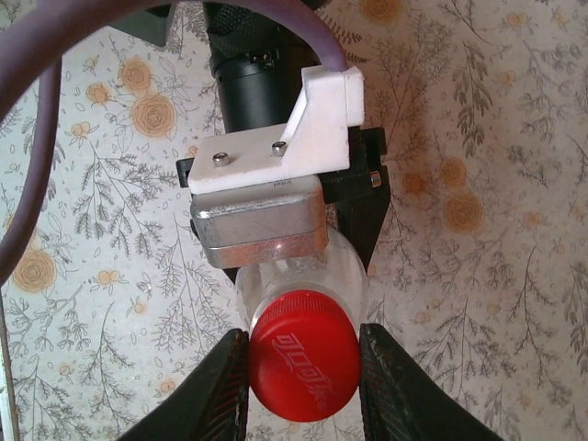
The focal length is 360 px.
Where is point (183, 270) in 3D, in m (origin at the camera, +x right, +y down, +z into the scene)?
(-0.104, 0.043, 0.332)

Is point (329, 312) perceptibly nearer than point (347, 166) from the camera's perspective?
Yes

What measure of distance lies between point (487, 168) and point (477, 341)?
0.166 meters

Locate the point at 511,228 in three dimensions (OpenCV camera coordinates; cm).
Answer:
(20.8, 0.4, 34.2)

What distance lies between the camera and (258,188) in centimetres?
10.9

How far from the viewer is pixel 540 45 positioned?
1.124 ft

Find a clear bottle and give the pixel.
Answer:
(344, 270)

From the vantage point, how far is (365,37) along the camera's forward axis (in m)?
0.337

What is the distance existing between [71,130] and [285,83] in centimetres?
25.8

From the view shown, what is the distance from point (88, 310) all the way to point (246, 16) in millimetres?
300

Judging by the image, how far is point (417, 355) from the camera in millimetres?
338

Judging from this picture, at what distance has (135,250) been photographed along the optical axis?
1.083 feet

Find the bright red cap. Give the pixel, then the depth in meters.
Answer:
[303,368], 0.089 meters

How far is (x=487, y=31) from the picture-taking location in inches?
13.42

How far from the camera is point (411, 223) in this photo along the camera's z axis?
0.339 meters

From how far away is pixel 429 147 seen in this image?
1.113 ft

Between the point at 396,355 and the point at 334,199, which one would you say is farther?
the point at 334,199

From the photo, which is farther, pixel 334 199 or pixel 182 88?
pixel 182 88

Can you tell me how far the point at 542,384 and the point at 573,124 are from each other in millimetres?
254
